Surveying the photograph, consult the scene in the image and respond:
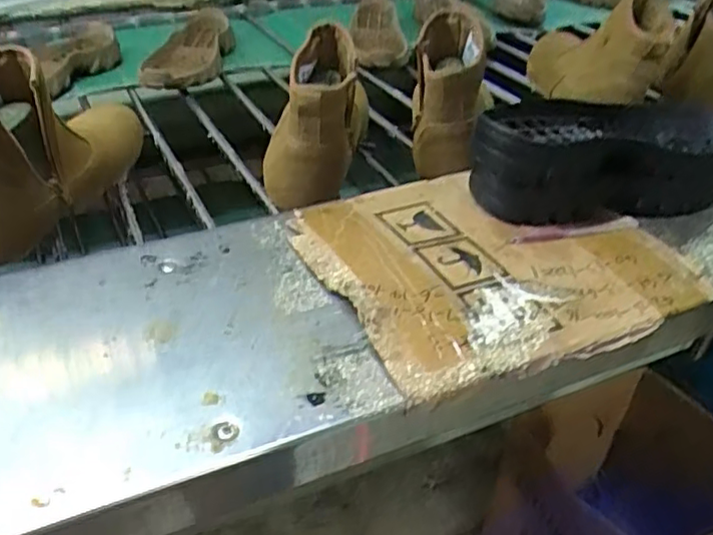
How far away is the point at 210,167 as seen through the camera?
5.197ft

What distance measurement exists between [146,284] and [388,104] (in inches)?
28.54

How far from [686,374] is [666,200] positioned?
50.6 centimetres

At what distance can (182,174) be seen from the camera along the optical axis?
747mm

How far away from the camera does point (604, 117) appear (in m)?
0.660

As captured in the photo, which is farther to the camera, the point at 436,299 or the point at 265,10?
the point at 265,10

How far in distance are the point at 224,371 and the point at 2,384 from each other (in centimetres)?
14.4

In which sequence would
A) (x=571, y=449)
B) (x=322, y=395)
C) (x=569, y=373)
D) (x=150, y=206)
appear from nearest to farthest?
(x=322, y=395) < (x=569, y=373) < (x=571, y=449) < (x=150, y=206)

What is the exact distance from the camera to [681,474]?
42.28 inches

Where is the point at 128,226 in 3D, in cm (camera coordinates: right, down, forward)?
(-22.2, -3.9, 61.3)

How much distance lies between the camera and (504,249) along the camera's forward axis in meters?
0.537

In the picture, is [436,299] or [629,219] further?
[629,219]

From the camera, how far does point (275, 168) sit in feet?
2.085

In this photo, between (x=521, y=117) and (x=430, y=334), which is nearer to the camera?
(x=430, y=334)

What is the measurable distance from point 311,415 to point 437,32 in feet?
1.386

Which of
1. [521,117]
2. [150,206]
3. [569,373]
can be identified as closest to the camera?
[569,373]

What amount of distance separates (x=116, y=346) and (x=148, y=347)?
0.023 meters

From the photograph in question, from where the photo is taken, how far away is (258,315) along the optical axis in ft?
1.527

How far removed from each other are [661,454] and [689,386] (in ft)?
0.451

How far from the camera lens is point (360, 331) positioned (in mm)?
451

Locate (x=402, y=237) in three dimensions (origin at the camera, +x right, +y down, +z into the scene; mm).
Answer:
(38, -25, 543)

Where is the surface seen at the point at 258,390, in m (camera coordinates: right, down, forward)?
(-0.063, 0.079, 0.412)

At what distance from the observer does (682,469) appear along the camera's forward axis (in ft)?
3.517
